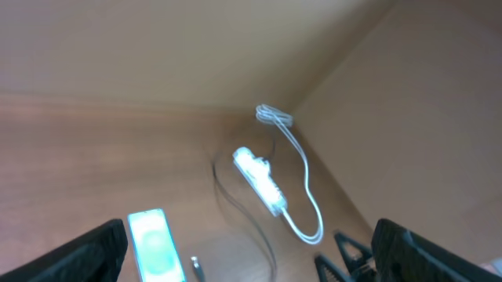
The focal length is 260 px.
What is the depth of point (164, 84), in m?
0.670
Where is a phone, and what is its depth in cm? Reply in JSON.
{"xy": [155, 254], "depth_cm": 45.3}
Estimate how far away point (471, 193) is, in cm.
73.2
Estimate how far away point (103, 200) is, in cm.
47.2
